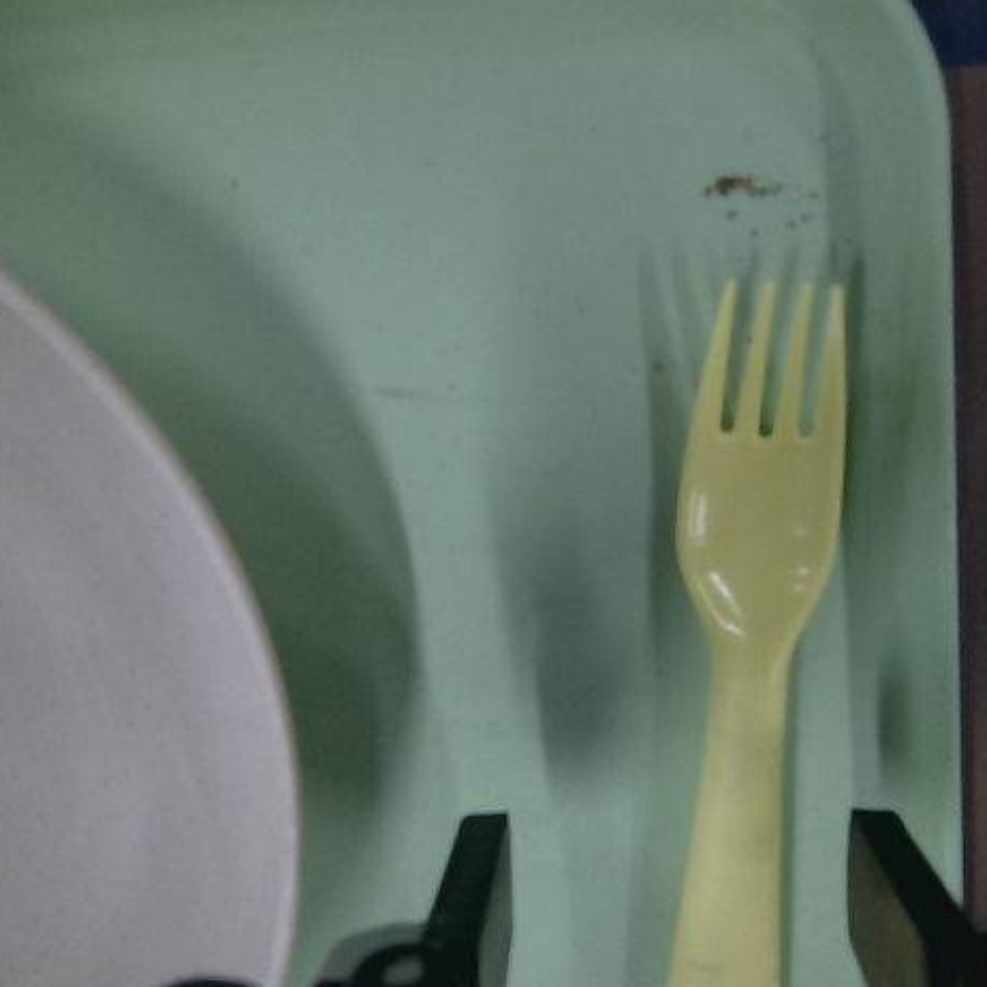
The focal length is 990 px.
Can you tell me the distance from the gripper's fingers to the tray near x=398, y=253 (cm)?
Answer: Approximately 10.7 cm
Along the line the hand is pointing, how far ahead of the fingertips does the plate near x=110, y=776 lie (cm)?
Answer: Approximately 0.5 cm
For the TCP to reach the fork, what translation is needed in the TCP frame (cm)?
Answer: Right: 1.2 cm; up: 5.9 cm; forward: 0.2 cm
which way to nudge the arm for the plate near x=110, y=776, left or right
Answer: Left
